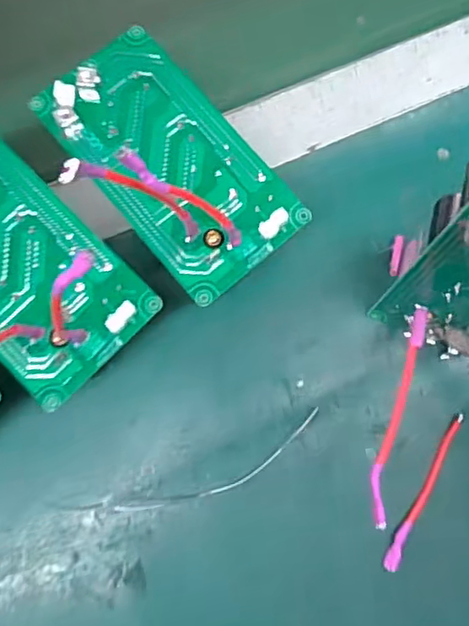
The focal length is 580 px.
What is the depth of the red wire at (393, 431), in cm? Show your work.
Endpoints: (420, 306), (374, 525)
Real size: about 11.7 cm
Size in the image = sqrt((420 - 374)^2 + (525 - 306)^2) = 224 px
Distance from the camera = focal length * real size / size in the image = 580 * 11.7 / 224 = 30.3 cm
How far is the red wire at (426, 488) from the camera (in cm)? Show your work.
Endpoints: (456, 415), (386, 572)
Real size: about 10.2 cm
Size in the image = sqrt((456 - 386)^2 + (572 - 415)^2) = 172 px
Distance from the camera = focal length * real size / size in the image = 580 * 10.2 / 172 = 34.4 cm
